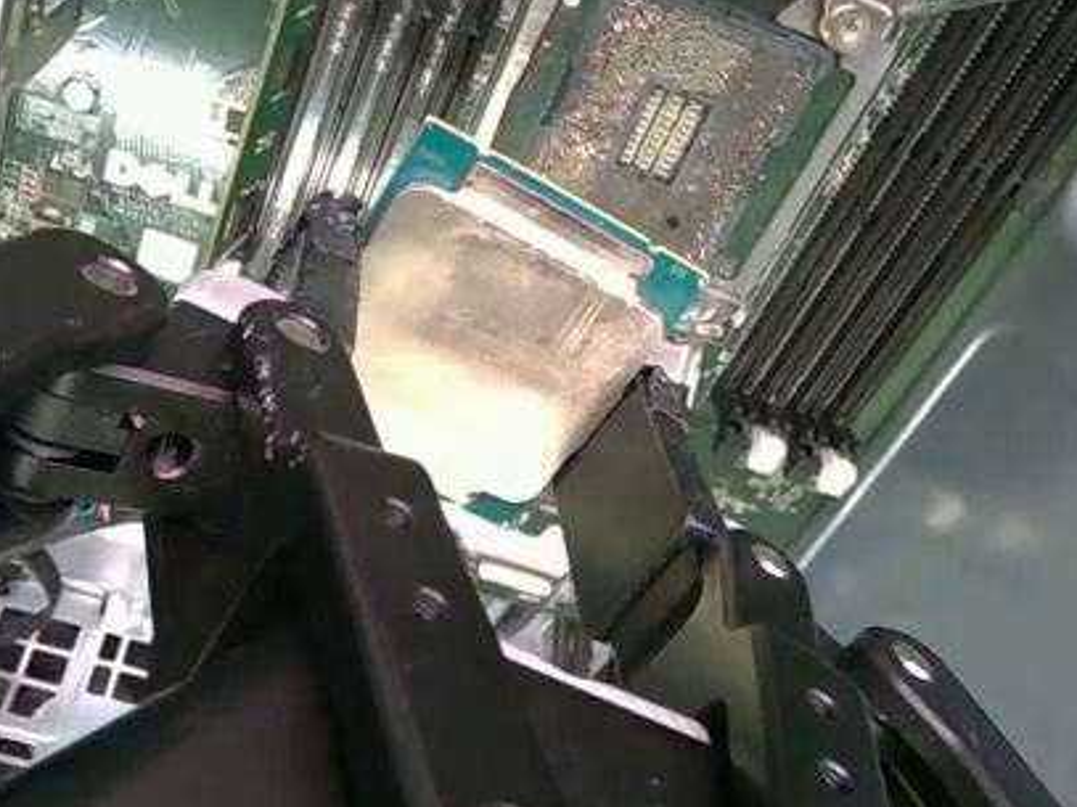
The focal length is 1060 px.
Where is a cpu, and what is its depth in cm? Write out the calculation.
Position in the image: (498, 295)
Edges: (361, 260), (613, 404)
Size in the image = √((613 − 361)² + (404 − 260)²) = 290 px
True size ≈ 4.2 cm
Depth = focal length × true size / size in the image = 1060 × 4.2 / 290 = 15.4 cm
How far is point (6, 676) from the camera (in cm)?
30.4
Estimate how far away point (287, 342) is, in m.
0.109
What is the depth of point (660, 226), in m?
0.239
